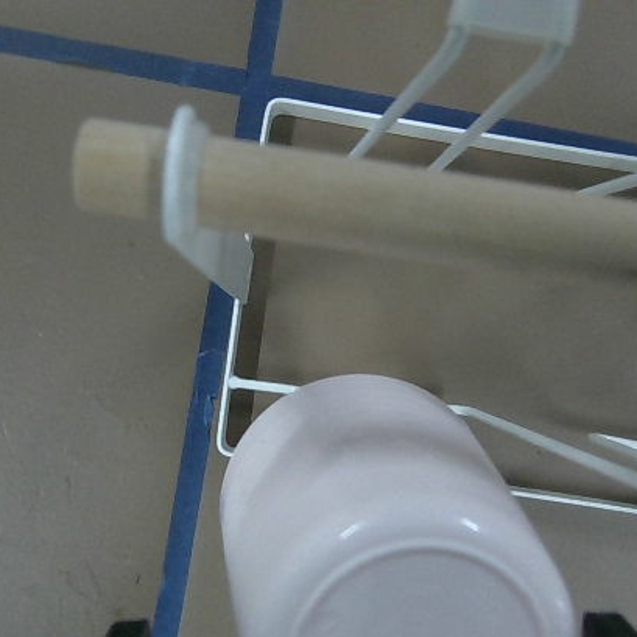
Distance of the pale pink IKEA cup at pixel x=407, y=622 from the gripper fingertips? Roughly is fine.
5 cm.
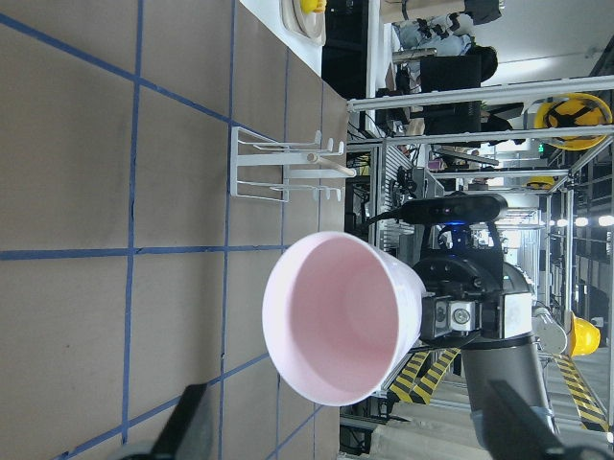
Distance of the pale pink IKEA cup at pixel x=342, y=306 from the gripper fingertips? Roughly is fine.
19 cm.
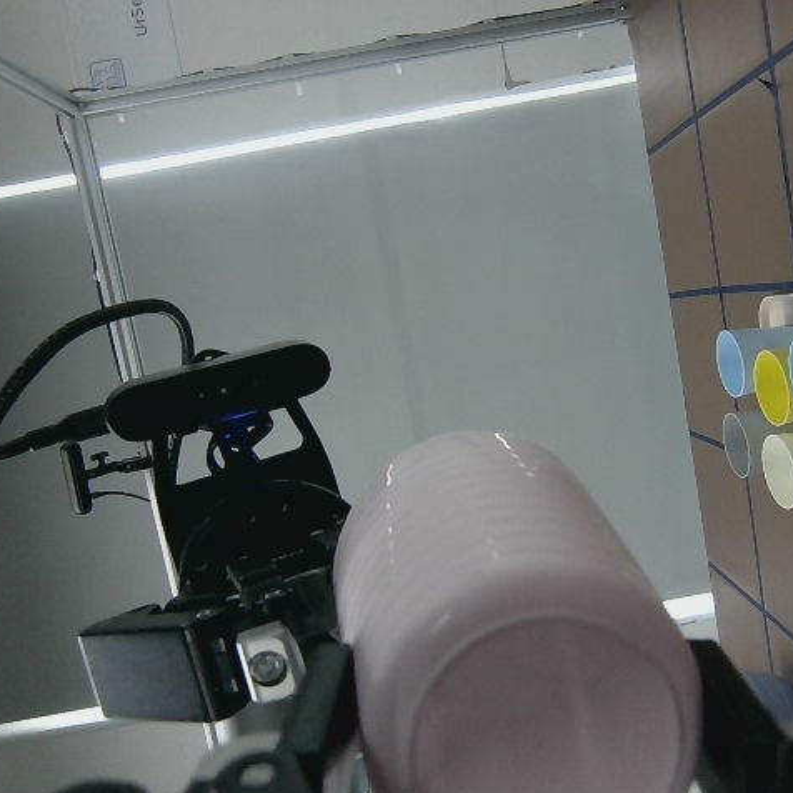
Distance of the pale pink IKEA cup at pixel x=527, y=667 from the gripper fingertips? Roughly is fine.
4 cm.
